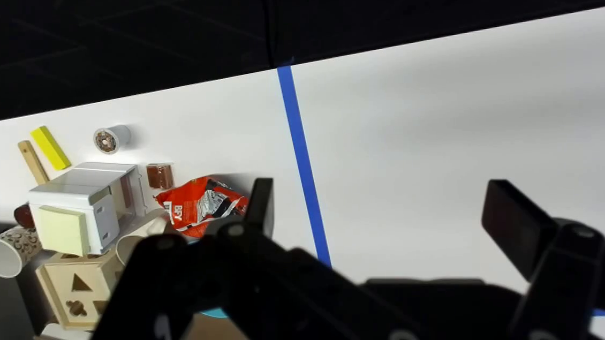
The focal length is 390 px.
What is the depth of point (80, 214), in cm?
62.9
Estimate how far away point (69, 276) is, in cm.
69.1
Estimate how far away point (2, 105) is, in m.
1.893
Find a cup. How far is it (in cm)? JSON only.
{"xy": [8, 249], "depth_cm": 73.6}
